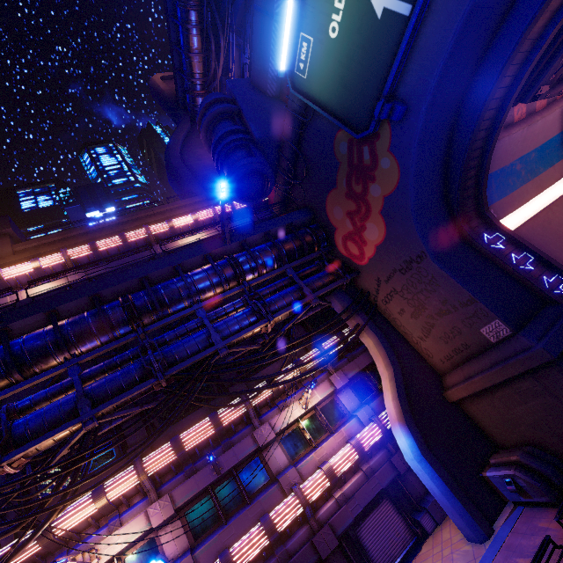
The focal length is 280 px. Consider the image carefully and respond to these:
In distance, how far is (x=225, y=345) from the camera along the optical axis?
11.8 metres

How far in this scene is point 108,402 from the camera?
32.5 ft

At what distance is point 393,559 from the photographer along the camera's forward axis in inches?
476

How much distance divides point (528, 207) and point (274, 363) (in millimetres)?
16920

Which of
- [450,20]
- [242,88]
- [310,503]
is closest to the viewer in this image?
[450,20]

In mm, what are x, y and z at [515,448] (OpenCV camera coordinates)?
(8990, 6417, 10836)

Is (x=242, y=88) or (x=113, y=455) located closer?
(x=113, y=455)

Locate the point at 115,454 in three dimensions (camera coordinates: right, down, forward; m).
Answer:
(-7.58, 7.90, 12.87)

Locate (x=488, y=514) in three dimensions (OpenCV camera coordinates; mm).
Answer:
(7681, 8627, 10438)

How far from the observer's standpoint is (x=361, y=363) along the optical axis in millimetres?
16703

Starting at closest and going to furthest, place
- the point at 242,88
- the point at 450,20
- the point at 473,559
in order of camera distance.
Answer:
the point at 450,20 → the point at 473,559 → the point at 242,88

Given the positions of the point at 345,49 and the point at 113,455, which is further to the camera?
the point at 113,455

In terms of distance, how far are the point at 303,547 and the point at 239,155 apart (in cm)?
1802

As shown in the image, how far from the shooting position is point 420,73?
30.5 ft

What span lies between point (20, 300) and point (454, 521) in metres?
23.5

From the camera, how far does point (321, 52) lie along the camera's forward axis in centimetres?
1134

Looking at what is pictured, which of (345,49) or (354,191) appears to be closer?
(345,49)

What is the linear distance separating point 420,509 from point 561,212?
1704cm

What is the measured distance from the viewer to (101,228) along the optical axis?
2277cm

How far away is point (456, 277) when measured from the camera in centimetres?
1117

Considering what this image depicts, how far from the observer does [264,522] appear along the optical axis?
37.2 ft

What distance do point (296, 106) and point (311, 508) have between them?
1850 cm

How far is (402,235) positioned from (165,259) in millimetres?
10721
